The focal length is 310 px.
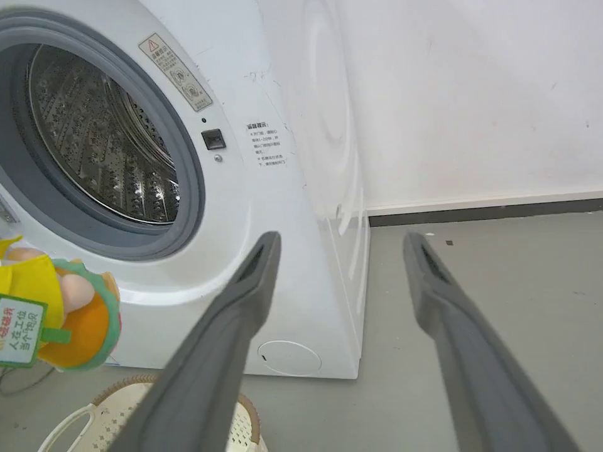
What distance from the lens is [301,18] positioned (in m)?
0.377

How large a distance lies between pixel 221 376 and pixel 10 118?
60.3 centimetres

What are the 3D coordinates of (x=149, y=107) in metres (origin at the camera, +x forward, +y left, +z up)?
(0.349, 0.164, 0.129)

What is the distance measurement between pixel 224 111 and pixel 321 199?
0.150 metres

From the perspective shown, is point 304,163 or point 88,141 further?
point 88,141

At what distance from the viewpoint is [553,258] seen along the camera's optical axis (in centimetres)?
67.0

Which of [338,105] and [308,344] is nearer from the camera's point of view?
[308,344]

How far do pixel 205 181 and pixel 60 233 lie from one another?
0.300 meters

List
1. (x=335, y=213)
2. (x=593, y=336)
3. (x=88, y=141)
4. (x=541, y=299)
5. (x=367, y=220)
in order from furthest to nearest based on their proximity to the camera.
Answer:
(x=367, y=220), (x=88, y=141), (x=541, y=299), (x=593, y=336), (x=335, y=213)

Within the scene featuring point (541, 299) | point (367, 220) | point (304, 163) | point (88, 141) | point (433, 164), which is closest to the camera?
point (304, 163)

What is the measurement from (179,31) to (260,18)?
0.077m

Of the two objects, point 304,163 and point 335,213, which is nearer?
point 304,163

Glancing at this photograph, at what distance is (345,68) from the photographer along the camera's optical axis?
0.713 metres

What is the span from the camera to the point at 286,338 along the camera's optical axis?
51.5 centimetres

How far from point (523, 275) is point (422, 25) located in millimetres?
609

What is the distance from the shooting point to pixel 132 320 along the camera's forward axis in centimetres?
58.6

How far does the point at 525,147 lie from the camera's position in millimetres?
713

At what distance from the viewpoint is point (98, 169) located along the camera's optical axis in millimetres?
732

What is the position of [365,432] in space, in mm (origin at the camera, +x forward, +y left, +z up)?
(499, -105, -343)

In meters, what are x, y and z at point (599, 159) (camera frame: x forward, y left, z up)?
(0.680, -0.746, 0.169)

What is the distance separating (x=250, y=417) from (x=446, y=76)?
2.530 feet

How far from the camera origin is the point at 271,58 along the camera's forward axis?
0.278 m

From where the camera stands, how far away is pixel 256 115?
309mm
